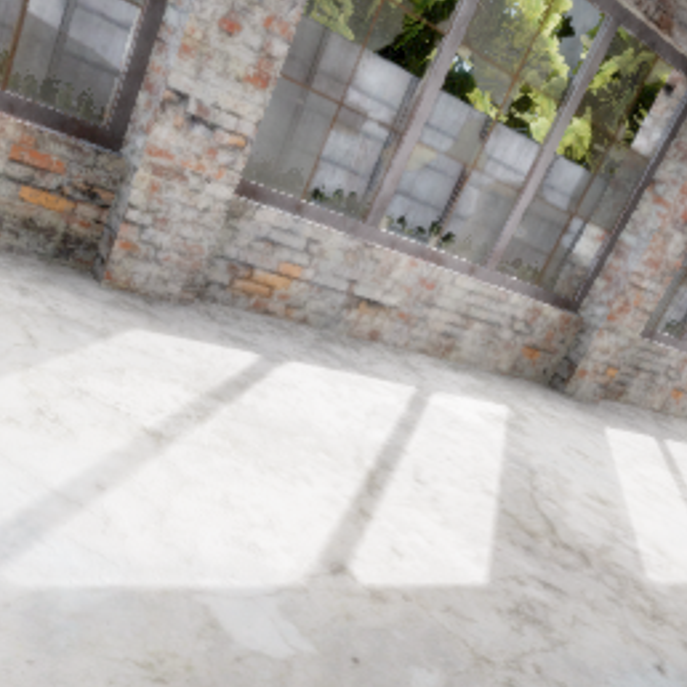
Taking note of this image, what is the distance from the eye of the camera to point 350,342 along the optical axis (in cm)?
639

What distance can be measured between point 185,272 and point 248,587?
9.48 ft

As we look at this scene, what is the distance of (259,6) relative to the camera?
4.92 metres

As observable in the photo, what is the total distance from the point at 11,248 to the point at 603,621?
3749 mm

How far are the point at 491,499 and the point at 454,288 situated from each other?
2.59 metres

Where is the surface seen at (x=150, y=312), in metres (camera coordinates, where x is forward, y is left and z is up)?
(5.06, 1.11, 0.14)

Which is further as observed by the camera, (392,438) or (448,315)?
(448,315)

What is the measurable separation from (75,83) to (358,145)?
7404mm

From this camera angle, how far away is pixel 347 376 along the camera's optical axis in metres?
5.56

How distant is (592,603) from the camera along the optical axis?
12.8 ft

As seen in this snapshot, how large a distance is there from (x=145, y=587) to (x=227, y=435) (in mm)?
1368

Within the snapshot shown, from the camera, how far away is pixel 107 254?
5.11 m

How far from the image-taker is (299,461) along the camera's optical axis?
3984mm

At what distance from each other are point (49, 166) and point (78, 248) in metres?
0.50

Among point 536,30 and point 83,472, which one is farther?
point 536,30

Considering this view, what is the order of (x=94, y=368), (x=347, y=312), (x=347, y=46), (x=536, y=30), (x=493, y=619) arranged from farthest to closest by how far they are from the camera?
1. (x=536, y=30)
2. (x=347, y=46)
3. (x=347, y=312)
4. (x=94, y=368)
5. (x=493, y=619)

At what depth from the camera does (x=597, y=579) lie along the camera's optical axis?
4.18 meters

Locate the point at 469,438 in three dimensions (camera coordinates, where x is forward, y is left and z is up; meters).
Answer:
(5.47, -0.83, -0.64)

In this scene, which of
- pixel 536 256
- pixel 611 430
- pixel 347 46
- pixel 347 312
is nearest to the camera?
pixel 347 312

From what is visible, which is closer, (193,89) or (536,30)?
(193,89)

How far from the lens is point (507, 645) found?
10.4 ft

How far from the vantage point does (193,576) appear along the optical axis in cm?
276

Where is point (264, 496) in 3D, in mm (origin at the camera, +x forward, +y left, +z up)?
(3509, 323, -656)
